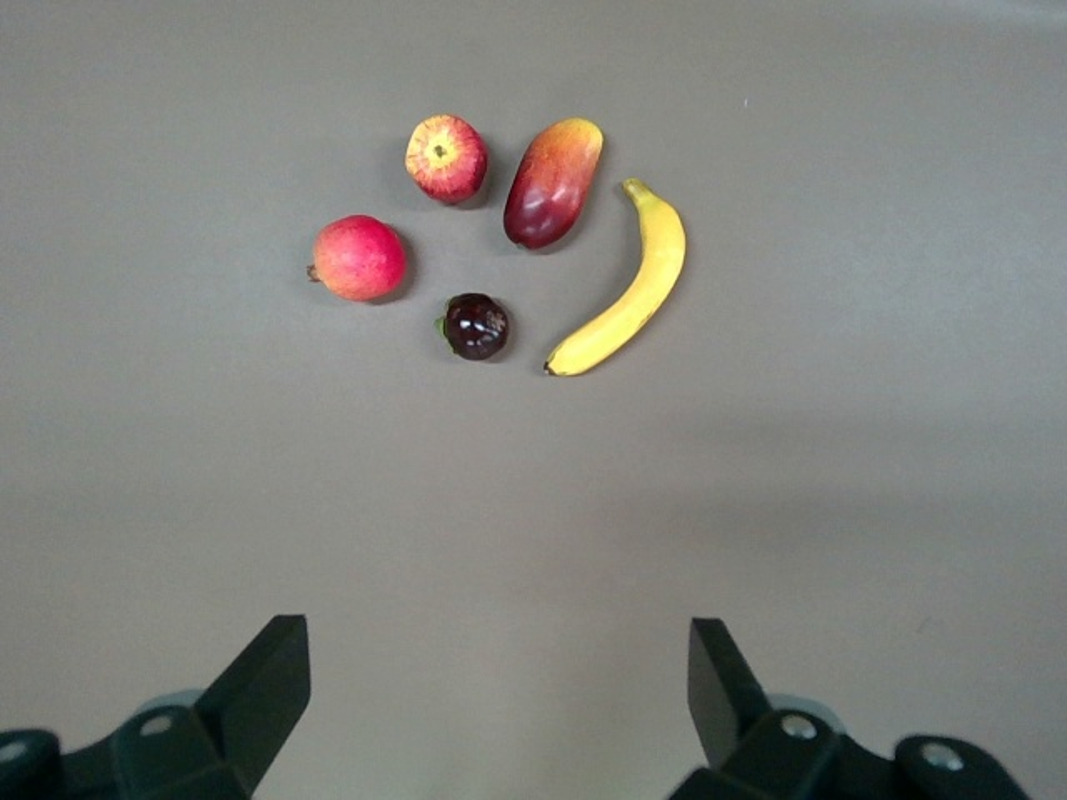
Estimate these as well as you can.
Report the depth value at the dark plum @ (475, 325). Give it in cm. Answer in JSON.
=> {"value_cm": 57.3}
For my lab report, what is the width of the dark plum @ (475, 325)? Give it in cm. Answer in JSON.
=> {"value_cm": 5.7}
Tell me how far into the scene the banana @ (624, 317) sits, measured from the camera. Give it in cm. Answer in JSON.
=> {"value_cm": 57.4}
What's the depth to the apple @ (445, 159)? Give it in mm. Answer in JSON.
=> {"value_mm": 544}
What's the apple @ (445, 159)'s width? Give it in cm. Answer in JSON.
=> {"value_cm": 6.9}
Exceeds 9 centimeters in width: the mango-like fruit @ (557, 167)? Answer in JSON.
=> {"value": false}
